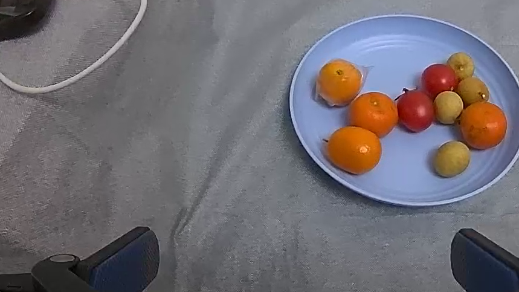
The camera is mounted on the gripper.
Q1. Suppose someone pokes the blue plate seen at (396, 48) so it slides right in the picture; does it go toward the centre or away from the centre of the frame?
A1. away from the centre

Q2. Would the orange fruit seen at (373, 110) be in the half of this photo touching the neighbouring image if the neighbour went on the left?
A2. no

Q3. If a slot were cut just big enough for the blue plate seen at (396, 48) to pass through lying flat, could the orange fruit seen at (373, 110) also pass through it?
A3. yes

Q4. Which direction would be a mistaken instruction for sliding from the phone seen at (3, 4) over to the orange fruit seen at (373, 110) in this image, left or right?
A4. left

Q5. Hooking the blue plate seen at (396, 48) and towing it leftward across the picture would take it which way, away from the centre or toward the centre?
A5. toward the centre

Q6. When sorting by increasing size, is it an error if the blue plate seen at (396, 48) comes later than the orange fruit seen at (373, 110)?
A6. no

